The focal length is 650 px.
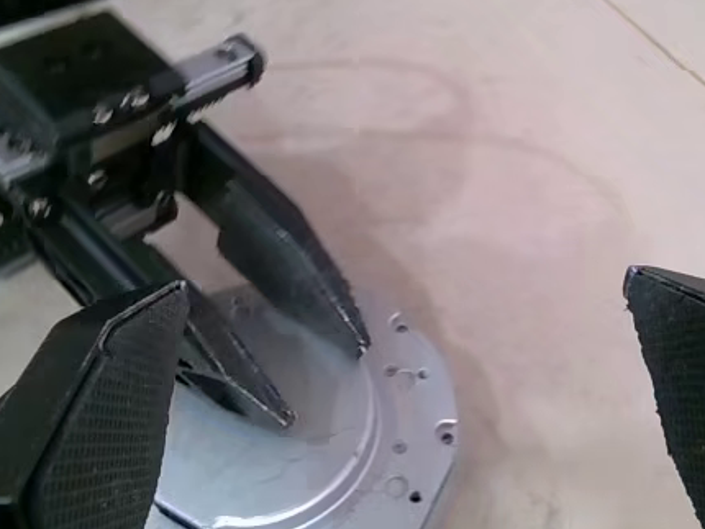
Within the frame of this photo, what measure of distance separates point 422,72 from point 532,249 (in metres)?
0.13

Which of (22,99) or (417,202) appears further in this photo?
(417,202)

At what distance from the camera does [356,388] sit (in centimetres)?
16.7

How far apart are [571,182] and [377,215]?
0.274 ft

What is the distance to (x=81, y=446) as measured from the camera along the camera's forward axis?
0.213ft

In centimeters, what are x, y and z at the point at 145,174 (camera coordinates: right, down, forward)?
(-5.4, -2.4, 16.8)

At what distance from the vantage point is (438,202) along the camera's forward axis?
27.2cm

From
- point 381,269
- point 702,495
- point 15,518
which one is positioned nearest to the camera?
point 15,518

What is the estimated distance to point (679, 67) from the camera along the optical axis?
316 millimetres

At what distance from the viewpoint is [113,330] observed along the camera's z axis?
7.7cm

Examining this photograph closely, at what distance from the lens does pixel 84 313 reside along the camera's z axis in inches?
3.21

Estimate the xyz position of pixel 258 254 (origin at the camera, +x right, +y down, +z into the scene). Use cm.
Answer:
(-2.5, -0.3, 17.4)

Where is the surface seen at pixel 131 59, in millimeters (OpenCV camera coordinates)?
(-52, -49, 151)

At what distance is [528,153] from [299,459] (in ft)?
0.61

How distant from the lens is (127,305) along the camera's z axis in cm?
8.4

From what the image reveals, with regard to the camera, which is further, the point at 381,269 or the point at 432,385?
the point at 381,269

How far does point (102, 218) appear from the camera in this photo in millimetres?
159

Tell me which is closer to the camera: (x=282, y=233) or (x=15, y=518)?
(x=15, y=518)

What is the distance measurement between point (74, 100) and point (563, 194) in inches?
7.79

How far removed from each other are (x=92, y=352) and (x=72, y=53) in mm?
99

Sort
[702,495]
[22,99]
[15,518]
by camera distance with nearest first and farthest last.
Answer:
[15,518] < [702,495] < [22,99]

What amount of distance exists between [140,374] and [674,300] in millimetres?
72

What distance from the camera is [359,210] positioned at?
10.68 inches
